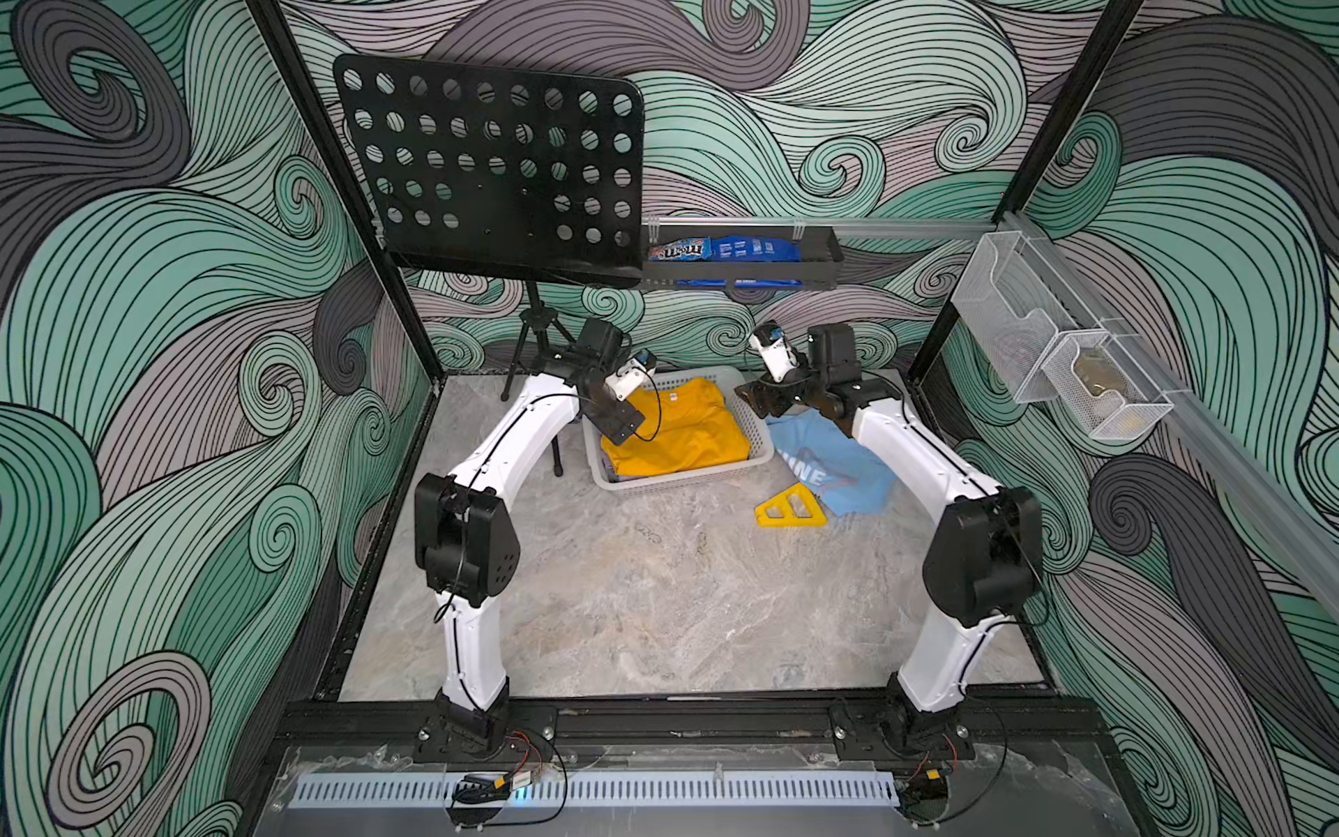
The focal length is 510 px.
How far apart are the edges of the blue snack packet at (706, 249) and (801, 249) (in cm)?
18.6
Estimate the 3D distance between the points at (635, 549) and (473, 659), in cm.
40.0
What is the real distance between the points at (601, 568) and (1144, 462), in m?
0.832
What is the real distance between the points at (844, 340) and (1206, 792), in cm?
71.2
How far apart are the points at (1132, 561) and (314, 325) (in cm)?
130.2
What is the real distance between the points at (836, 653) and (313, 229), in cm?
110.6
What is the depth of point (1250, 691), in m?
0.580
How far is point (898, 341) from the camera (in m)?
1.219
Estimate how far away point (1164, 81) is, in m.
0.685
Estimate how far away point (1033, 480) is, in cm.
91.0
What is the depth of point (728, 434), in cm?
101.9
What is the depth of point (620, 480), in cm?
95.9
